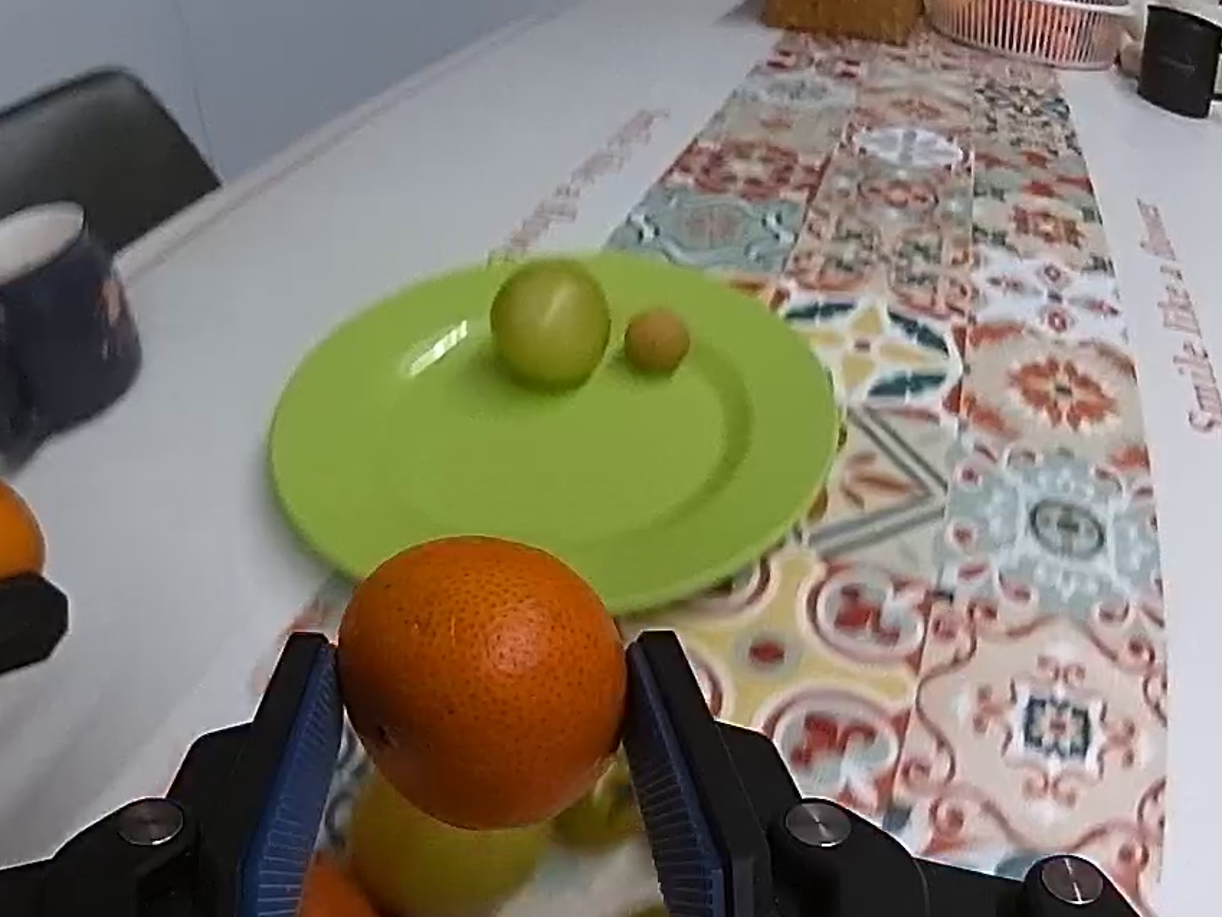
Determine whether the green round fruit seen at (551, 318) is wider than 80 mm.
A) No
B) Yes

A

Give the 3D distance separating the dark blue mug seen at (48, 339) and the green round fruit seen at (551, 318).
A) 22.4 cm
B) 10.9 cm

A

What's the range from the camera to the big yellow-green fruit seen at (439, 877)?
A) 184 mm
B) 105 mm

A

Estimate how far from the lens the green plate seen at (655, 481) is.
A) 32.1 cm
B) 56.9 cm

A

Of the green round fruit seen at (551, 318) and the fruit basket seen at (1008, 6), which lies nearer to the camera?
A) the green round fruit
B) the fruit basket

A

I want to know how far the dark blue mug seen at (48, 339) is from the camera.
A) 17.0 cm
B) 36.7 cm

B

